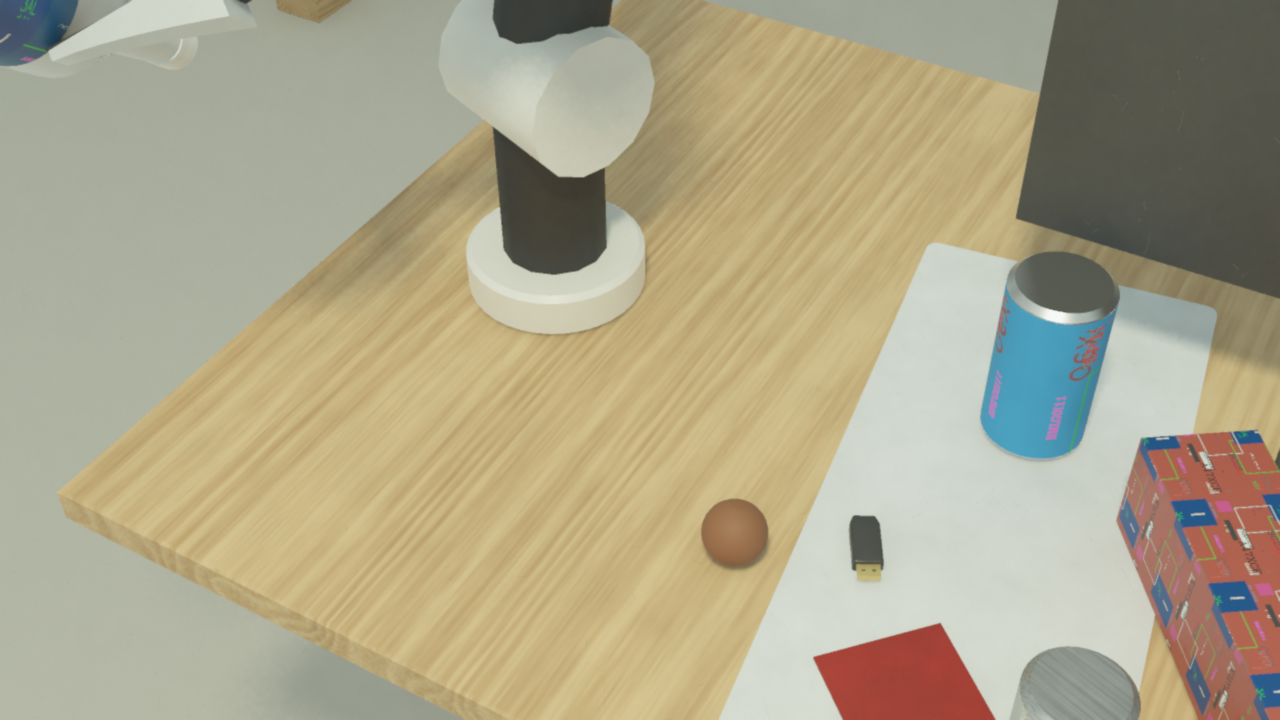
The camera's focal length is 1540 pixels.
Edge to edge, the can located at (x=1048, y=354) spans 0.065 meters.
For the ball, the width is 0.038 meters.
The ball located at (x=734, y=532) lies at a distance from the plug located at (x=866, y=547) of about 0.083 meters.
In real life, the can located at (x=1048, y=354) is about 0.133 meters long.
